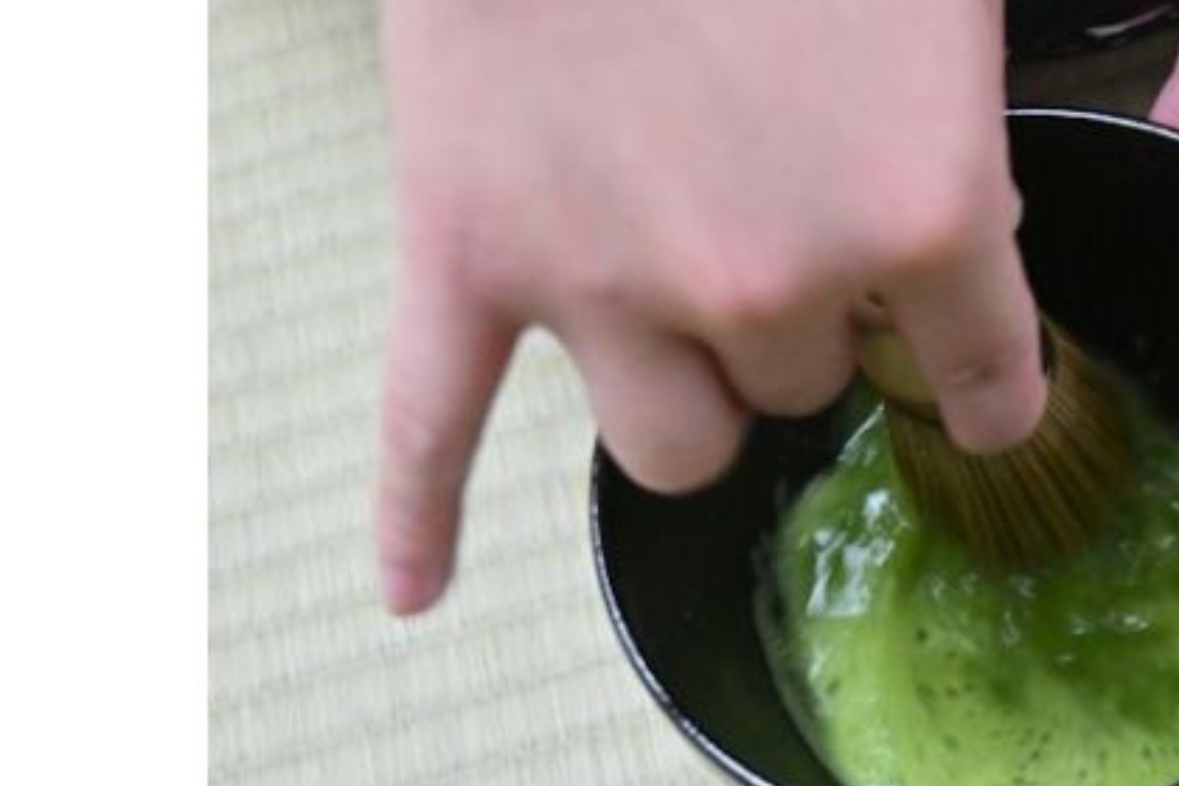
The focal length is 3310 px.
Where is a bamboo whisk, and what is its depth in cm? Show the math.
Location: (1020, 475)
Edges: (860, 369), (1118, 492)
Span in the image = sqrt((1118 - 860)**2 + (492 - 369)**2) = 286 px
True span ~ 4.3 cm
Depth = focal length * true span / span in the image = 3310 * 4.3 / 286 = 49.8 cm
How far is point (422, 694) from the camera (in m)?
0.528
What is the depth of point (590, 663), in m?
0.528
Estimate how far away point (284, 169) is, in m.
0.575
